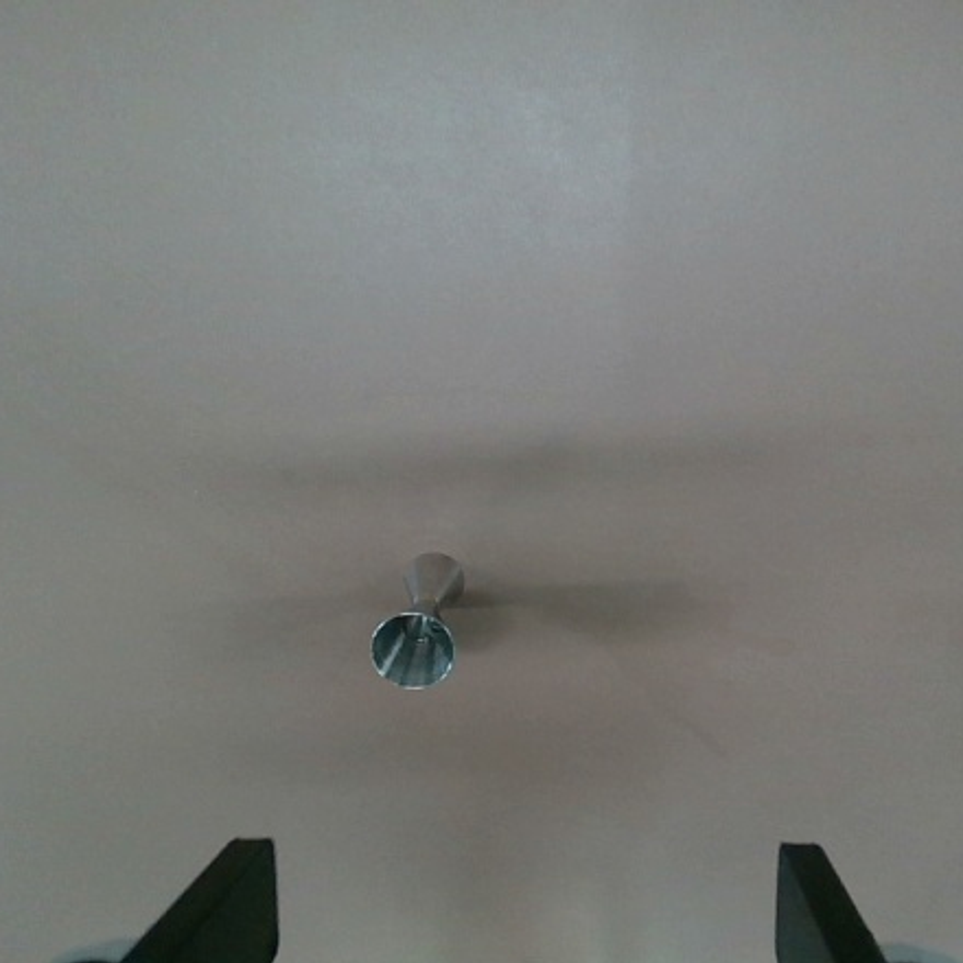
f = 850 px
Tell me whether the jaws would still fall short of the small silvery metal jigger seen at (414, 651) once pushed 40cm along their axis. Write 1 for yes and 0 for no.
0
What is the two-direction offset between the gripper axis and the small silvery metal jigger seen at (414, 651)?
It's 88mm left and 33mm down in the gripper's frame.
